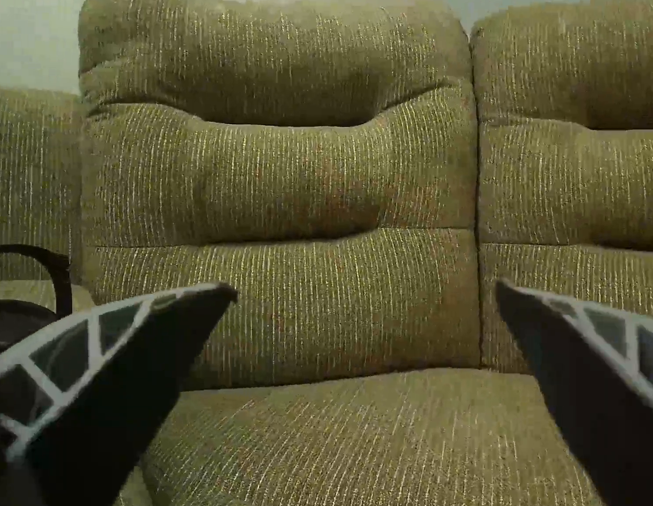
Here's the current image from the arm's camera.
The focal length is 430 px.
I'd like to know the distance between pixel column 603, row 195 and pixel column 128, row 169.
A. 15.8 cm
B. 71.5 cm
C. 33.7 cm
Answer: B
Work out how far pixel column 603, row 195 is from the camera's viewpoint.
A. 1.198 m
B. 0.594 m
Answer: B
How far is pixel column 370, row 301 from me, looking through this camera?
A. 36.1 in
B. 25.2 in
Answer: B
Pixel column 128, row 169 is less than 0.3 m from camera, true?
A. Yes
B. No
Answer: B
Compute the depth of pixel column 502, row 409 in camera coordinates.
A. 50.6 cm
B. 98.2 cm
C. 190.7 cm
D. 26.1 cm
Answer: A
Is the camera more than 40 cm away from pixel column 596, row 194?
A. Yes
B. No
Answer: A
